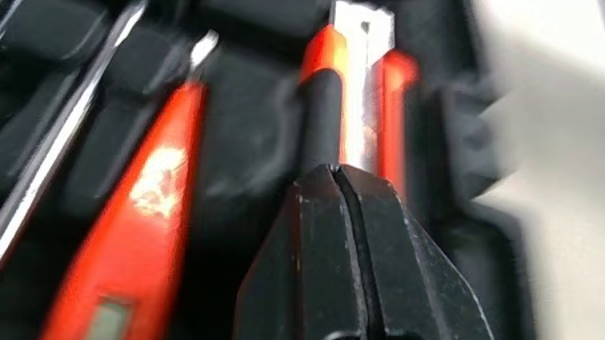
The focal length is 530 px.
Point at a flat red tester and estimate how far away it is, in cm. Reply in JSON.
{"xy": [117, 274], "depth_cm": 8.7}
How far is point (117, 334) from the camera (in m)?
0.08
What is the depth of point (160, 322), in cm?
8.5
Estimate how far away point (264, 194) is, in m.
0.10
